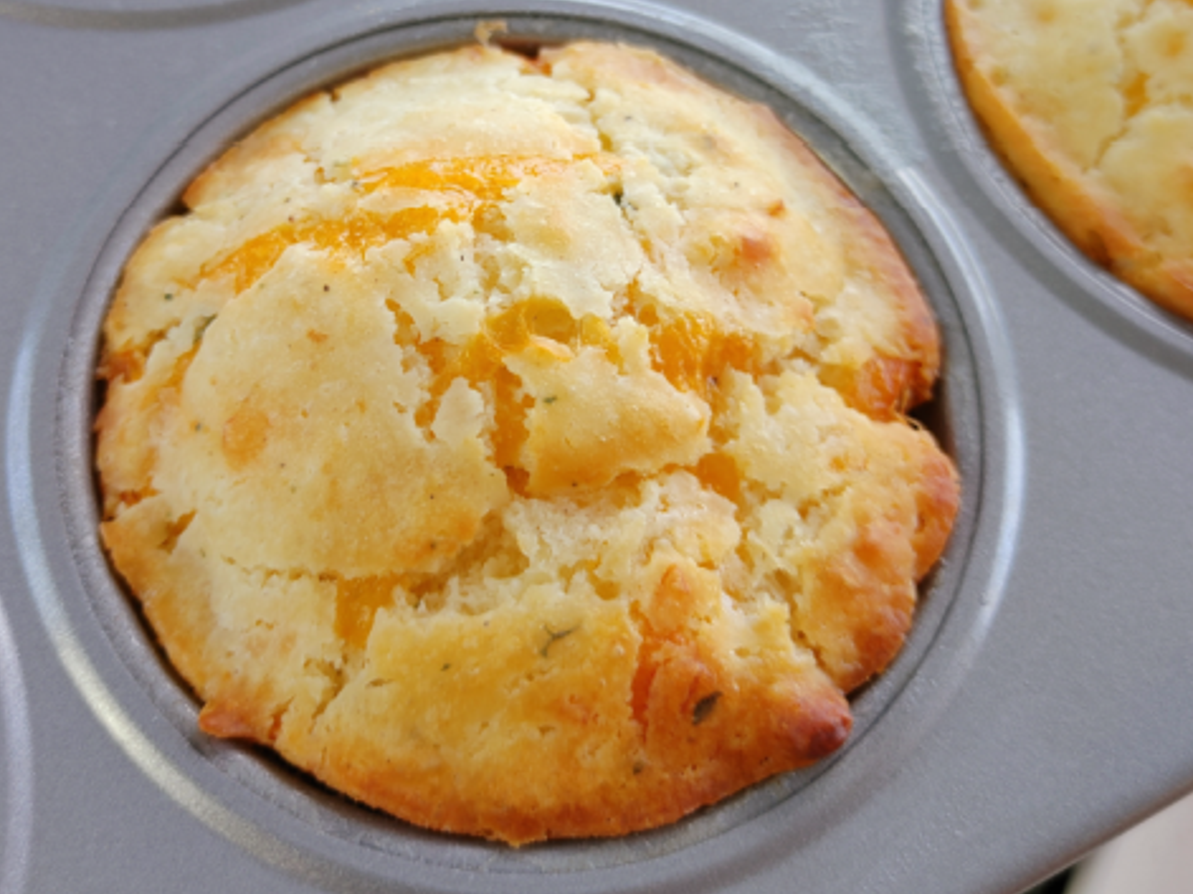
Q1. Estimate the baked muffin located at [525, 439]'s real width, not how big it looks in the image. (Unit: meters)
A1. Around 0.068 m across.

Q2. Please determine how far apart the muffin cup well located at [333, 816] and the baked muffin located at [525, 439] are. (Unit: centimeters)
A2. Straight line: 3.2 cm.

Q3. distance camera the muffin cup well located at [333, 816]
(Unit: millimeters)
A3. Roughly 144 mm.

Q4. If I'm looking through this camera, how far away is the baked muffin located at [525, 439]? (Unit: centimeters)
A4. It's about 15.1 cm away.

